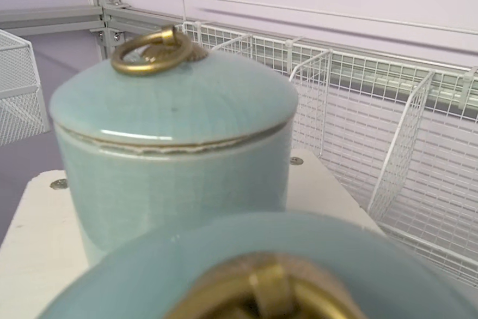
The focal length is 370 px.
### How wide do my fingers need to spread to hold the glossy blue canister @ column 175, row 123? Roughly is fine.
approx. 7 cm

